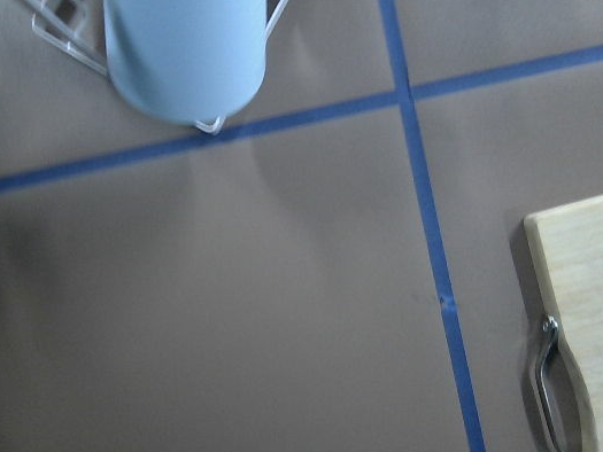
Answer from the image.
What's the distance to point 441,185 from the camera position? It's 0.341 metres away.
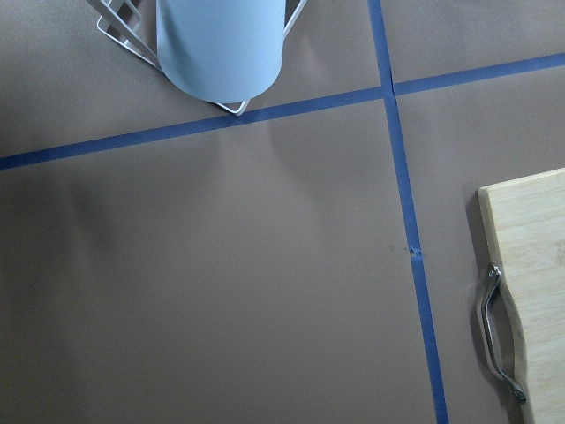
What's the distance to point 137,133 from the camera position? It's 0.333 metres away.
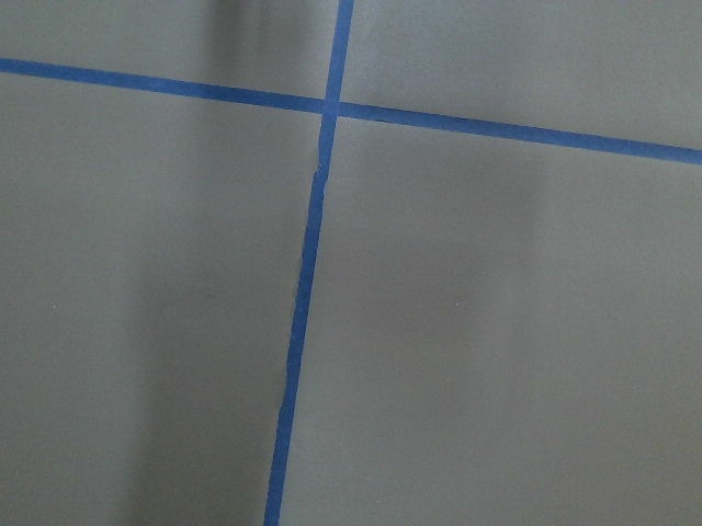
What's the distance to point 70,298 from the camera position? It's 0.341 metres away.
